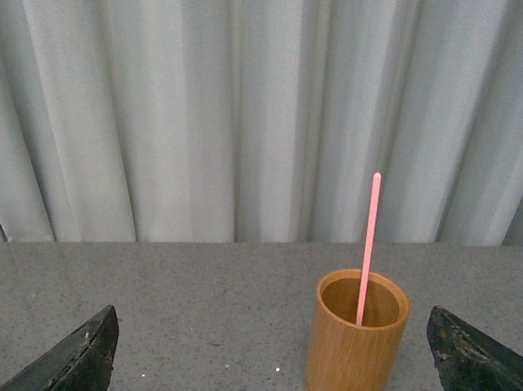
lateral correction for the bamboo holder @ (351, 356)	right
Camera frame vertical offset sign from the tool axis for the bamboo holder @ (351, 356)	down
